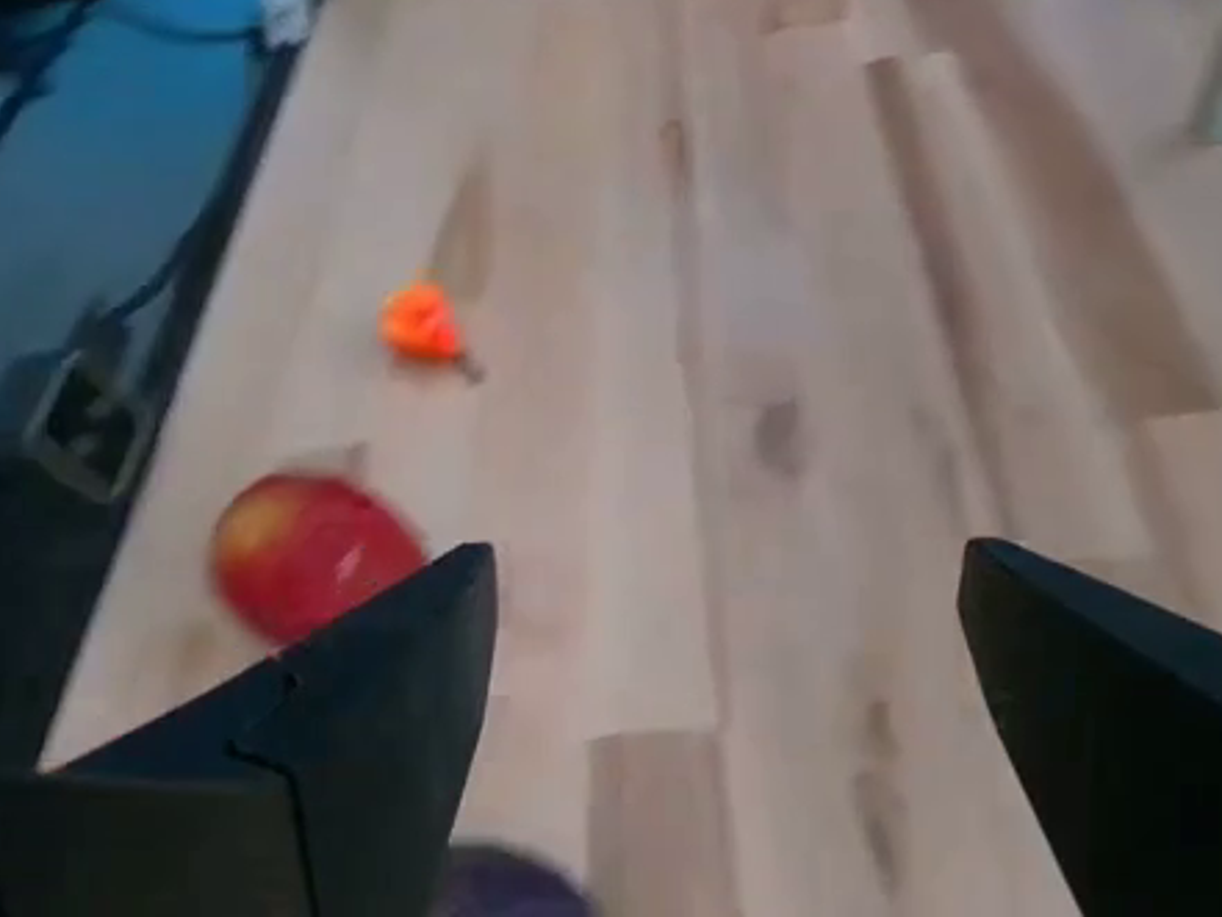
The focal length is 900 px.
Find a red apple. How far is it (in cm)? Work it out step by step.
Location: (314, 547)
Edges: (222, 594), (377, 502)
Apparent size = √((377 − 222)² + (594 − 502)²) = 180 px
Actual size ≈ 5.0 cm
Distance = focal length × actual size ÷ apparent size = 900 × 5.0 ÷ 180 = 25.0 cm
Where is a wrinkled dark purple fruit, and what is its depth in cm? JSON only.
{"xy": [480, 865], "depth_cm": 25.5}
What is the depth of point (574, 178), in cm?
43.0
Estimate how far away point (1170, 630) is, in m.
0.079
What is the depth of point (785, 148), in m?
0.419
